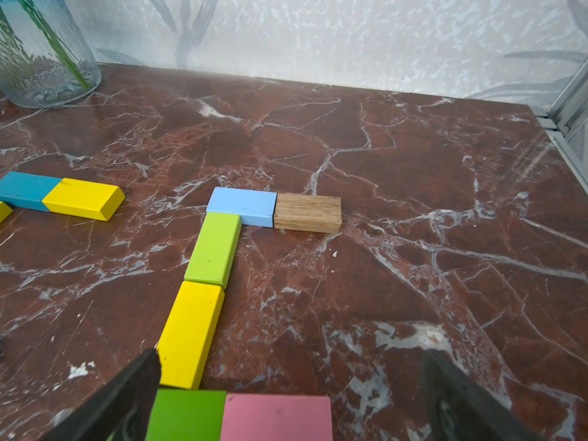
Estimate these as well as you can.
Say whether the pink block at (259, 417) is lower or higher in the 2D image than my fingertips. Lower.
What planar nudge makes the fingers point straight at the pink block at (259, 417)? 17 mm to the left / 75 mm down.
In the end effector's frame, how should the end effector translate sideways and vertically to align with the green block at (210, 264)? 61 mm to the left / 37 mm down.
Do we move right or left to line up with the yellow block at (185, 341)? Left.
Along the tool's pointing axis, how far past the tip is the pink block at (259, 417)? 20 mm.
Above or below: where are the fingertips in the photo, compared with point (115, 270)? Below.
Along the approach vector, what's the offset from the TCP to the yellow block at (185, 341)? 52 mm.
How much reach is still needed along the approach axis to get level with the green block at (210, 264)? 99 mm.
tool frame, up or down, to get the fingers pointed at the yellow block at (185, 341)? Down.
